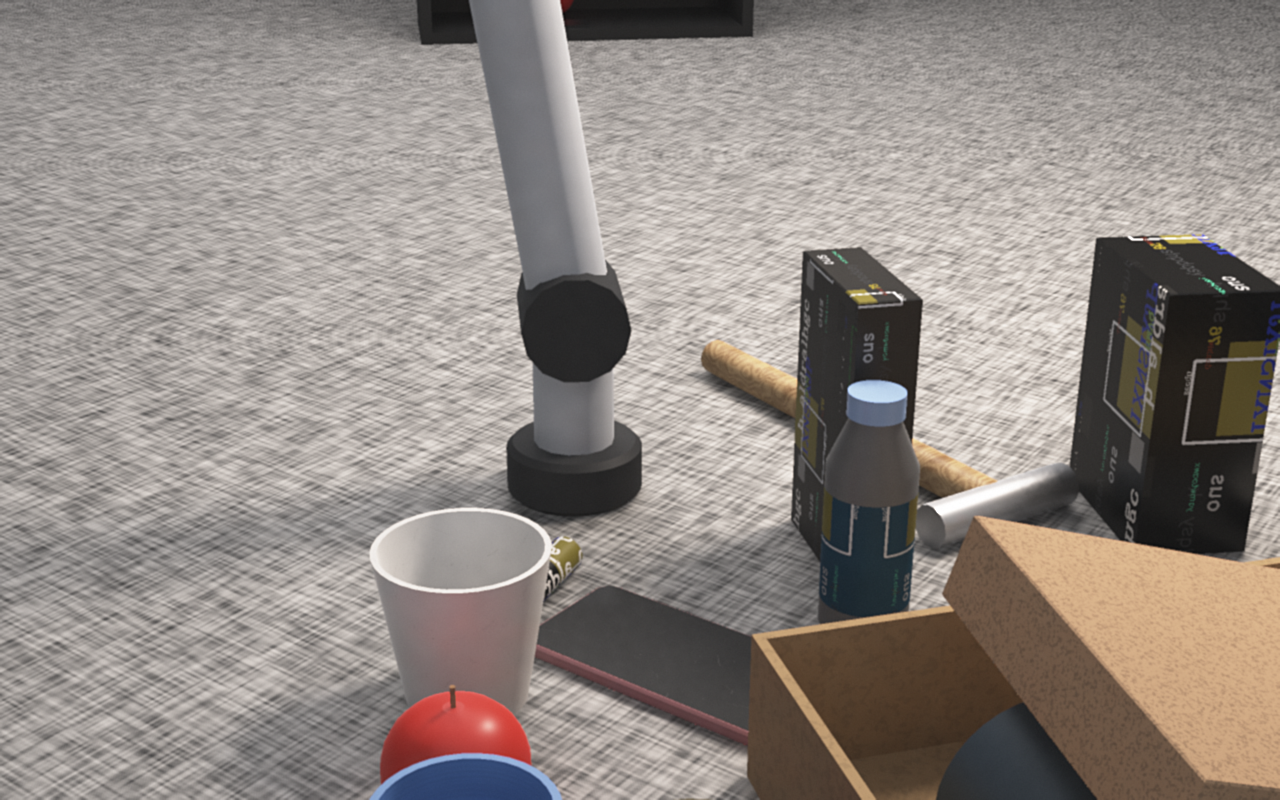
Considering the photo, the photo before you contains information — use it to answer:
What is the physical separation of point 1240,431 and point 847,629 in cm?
32.6

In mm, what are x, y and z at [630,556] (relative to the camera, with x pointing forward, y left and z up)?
(933, 6, -91)

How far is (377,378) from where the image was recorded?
1.189m

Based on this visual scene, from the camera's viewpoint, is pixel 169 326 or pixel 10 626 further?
pixel 169 326

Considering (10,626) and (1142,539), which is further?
(1142,539)

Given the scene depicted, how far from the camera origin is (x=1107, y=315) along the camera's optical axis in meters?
0.957

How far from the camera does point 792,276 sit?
141.6 cm

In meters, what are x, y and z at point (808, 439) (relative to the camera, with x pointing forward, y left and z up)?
(0.928, -0.097, -0.023)

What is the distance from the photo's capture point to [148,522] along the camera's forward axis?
0.971 meters

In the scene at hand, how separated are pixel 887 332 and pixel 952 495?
0.161 metres

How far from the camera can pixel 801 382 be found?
0.932 meters

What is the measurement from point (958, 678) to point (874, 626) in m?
0.056

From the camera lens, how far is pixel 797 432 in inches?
37.30

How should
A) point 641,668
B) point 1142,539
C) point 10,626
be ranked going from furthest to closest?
1. point 1142,539
2. point 10,626
3. point 641,668

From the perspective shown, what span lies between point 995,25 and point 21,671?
217.2 centimetres

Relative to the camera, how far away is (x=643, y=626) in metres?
0.844

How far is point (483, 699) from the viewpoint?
0.691 meters

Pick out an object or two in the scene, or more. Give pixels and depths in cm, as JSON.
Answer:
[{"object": "phone", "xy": [655, 657], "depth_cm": 81.5}, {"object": "bottle", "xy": [869, 509], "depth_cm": 81.6}]
